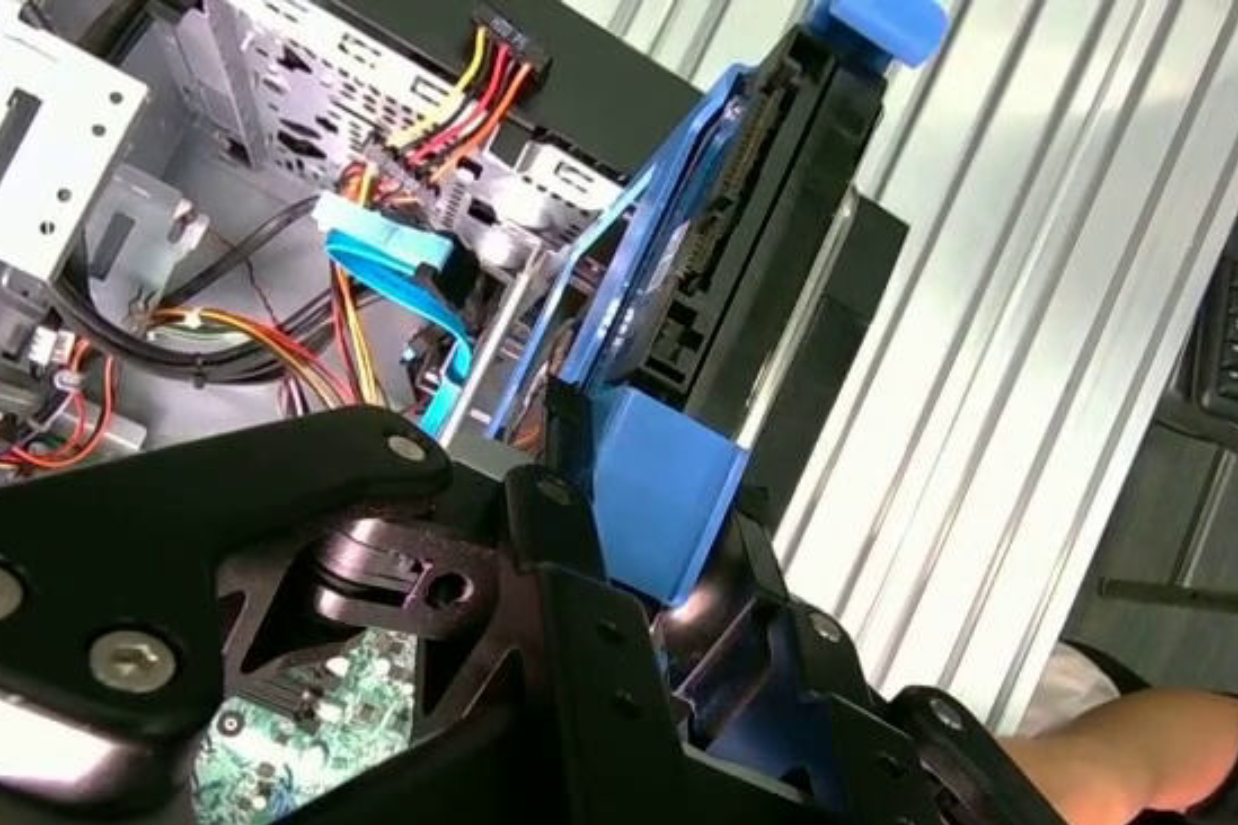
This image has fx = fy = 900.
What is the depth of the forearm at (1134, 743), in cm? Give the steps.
True size ≈ 7.1 cm
Endpoints: (1118, 699), (1158, 809)
Apparent size = sqrt((1158 - 1118)^2 + (809 - 699)^2) = 117 px
Depth = focal length * true size / apparent size = 900 * 7.1 / 117 = 54.6 cm
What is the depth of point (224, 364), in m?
0.35
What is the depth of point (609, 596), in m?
0.10
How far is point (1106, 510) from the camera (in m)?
0.52
